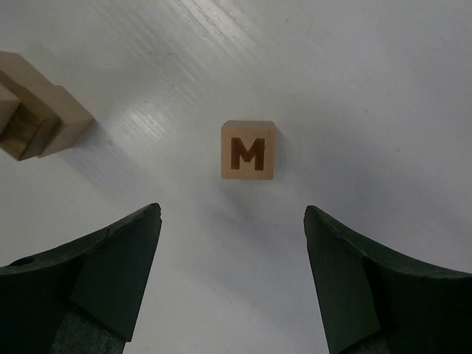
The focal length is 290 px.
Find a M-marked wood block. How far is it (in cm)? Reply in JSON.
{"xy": [248, 141], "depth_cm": 15.9}
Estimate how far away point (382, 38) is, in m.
0.165
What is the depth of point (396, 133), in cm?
18.0
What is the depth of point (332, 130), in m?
0.182
